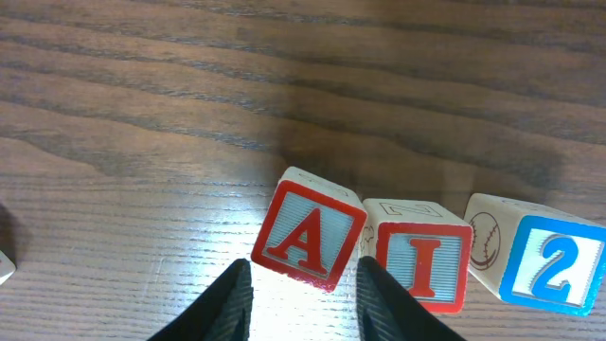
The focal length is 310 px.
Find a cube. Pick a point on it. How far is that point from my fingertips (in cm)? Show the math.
Where the fingertips would meet: at (299, 282), depth ≈ 9.5 cm
Cube: at (312, 226), depth ≈ 9.6 cm
Forward = object depth - fingertip depth = 9.6 - 9.5 = 0.1 cm
Right of the fingertips ≈ 0.4 cm
Down from the fingertips ≈ -1.7 cm
Total distance = √(forward² + right² + down²) = √(0.1² + 0.4² + (-1.7)²) = 1.7 cm
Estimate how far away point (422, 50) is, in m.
0.117
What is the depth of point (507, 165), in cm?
12.1
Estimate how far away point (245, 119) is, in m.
0.123
